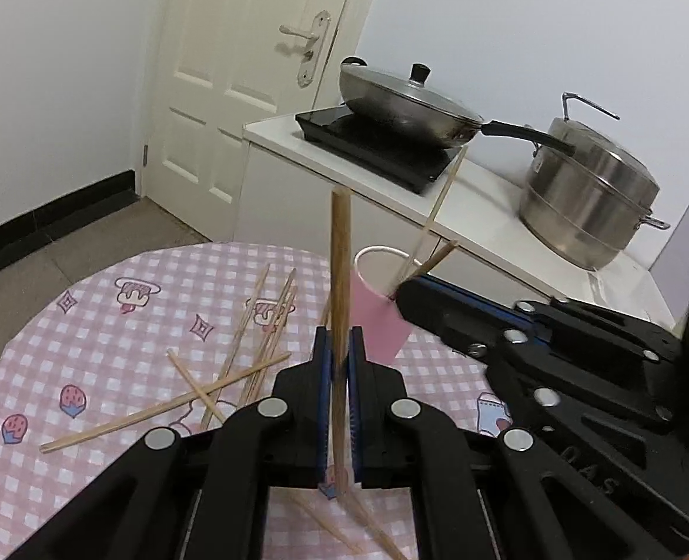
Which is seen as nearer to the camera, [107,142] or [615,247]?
[615,247]

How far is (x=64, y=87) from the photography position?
3.135 ft

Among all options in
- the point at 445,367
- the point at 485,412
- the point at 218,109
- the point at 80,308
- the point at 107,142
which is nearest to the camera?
the point at 80,308

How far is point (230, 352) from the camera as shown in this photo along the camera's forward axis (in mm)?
336

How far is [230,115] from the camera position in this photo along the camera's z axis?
3.863ft

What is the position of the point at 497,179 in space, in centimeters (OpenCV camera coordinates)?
(40.4, -25.8, 87.6)

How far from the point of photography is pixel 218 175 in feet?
4.404

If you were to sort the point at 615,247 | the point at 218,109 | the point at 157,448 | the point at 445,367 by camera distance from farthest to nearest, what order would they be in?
the point at 218,109 > the point at 615,247 > the point at 445,367 > the point at 157,448

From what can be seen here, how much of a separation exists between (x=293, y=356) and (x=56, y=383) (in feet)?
0.773

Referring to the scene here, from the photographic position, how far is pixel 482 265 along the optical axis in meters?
0.541

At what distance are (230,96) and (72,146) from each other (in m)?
0.760

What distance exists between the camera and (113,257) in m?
1.254

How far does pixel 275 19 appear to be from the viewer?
36.57 inches

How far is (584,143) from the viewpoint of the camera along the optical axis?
1.682ft

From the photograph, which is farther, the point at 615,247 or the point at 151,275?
the point at 615,247

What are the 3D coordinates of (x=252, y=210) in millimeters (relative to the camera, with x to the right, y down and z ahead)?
(-178, -134, 682)

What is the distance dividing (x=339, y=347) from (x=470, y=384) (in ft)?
1.089

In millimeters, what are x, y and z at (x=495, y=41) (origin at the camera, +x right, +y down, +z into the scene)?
(394, -600, 727)

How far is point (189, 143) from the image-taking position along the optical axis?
1.329m

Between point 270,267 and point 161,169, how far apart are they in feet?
4.456

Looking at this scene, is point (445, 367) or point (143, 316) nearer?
point (143, 316)

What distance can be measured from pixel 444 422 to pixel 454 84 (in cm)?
97.1
